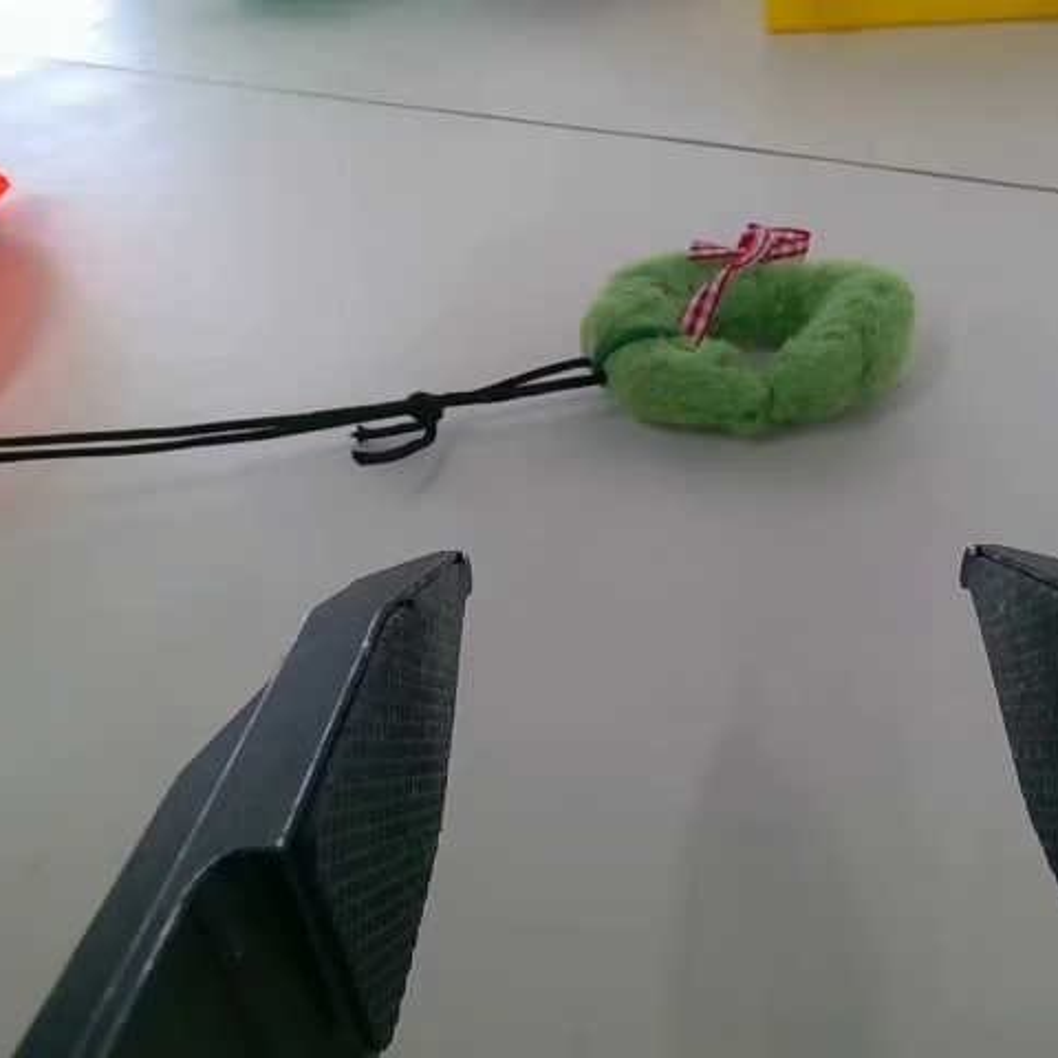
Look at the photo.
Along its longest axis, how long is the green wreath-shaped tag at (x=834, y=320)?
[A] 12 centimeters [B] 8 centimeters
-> [B]
